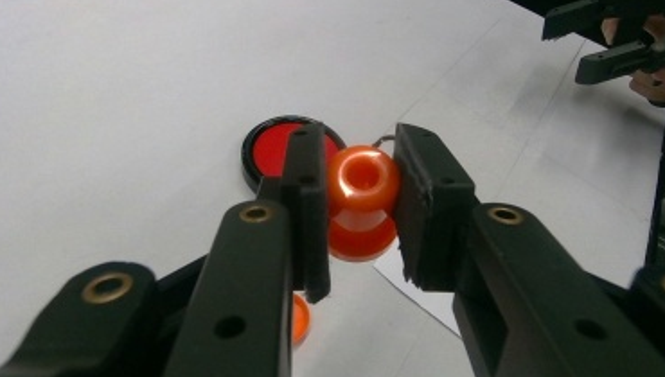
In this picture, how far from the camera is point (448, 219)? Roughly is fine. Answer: approximately 8 centimetres
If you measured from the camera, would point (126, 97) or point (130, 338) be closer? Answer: point (130, 338)
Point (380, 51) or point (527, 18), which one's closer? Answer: point (380, 51)
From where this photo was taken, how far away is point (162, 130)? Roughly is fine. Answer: approximately 25 centimetres
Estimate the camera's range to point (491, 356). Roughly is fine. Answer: approximately 7 centimetres
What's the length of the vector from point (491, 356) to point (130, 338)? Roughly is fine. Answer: approximately 6 centimetres
